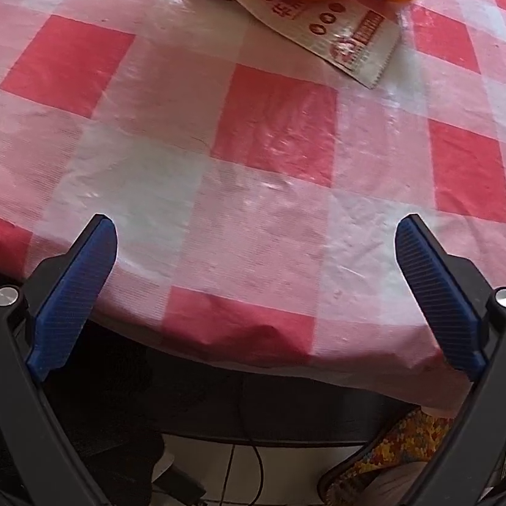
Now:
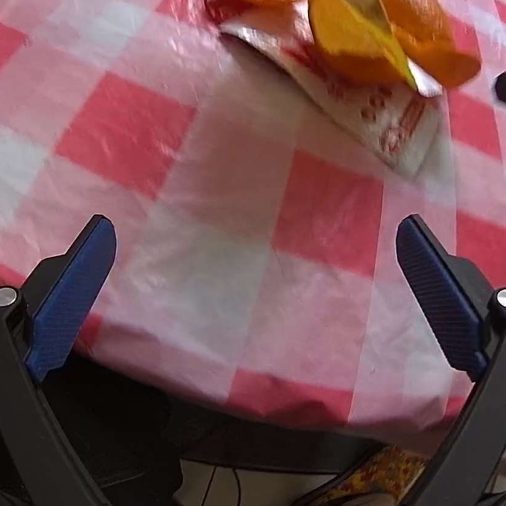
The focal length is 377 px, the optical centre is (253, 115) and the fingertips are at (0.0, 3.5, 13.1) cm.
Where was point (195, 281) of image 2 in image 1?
[127, 192]
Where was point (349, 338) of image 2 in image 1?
[304, 253]
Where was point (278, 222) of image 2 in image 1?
[218, 131]
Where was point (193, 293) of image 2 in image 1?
[124, 204]
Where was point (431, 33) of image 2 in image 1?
out of view
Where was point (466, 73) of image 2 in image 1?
out of view
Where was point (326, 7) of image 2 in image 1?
out of view
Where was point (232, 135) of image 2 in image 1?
[170, 55]
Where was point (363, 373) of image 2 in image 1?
[325, 296]
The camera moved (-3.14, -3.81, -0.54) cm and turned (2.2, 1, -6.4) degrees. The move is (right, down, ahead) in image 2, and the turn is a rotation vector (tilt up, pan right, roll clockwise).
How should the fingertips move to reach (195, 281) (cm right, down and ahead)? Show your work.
Same point in image 1: (127, 192)
Lens distortion: too large to triangulate
Depth by eye ≈ 14.3 cm
Right of the camera ≈ -2.4 cm
Down from the camera ≈ 6.8 cm
Offset = (right, down, depth) − fingertips = (-2.4, 6.8, 14.3) − (0.0, 3.5, 13.1) = (-2.4, 3.3, 1.2) cm
If I closed now, would that point be between the fingertips? no
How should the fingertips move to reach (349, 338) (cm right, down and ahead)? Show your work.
Same point in image 1: (304, 253)
Lens distortion: too large to triangulate
Depth by eye ≈ 14.3 cm
Right of the camera ≈ 4.3 cm
Down from the camera ≈ 9.9 cm
Offset = (right, down, depth) − fingertips = (4.3, 9.9, 14.3) − (0.0, 3.5, 13.1) = (4.3, 6.4, 1.2) cm
If I closed now, would that point be between the fingertips? no
